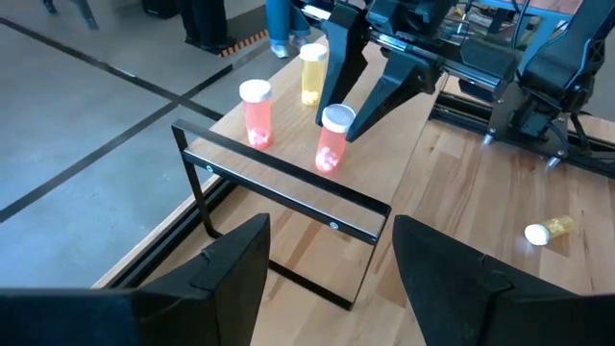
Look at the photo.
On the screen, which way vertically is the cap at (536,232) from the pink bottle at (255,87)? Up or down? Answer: down
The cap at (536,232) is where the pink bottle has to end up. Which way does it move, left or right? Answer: right
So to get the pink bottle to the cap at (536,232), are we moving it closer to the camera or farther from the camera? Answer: farther
